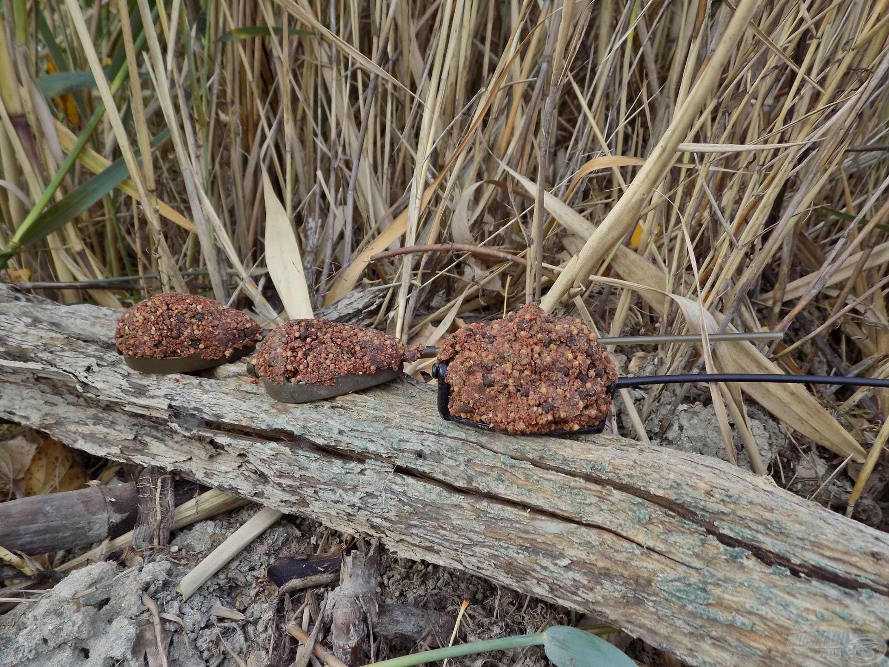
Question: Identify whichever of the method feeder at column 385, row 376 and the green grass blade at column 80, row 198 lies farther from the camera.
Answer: Comparing how far the method feeder at column 385, row 376 and the green grass blade at column 80, row 198 are from the camera, the farther is the green grass blade.

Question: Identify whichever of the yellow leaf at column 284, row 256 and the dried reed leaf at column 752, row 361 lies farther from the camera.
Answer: Comparing how far the yellow leaf at column 284, row 256 and the dried reed leaf at column 752, row 361 are from the camera, the farther is the yellow leaf.

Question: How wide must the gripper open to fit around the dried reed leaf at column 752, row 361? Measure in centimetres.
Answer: A grasp on the dried reed leaf at column 752, row 361 requires a jaw opening of about 1.3 cm.

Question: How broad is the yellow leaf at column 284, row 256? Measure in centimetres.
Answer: Edge to edge, the yellow leaf at column 284, row 256 spans 1.4 cm.

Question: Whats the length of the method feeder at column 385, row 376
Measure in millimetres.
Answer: The object referred to as the method feeder at column 385, row 376 is roughly 167 mm long.

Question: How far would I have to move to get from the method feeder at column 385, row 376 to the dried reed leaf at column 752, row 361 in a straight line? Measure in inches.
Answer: Measured point to point, the method feeder at column 385, row 376 and the dried reed leaf at column 752, row 361 are 4.9 in apart.

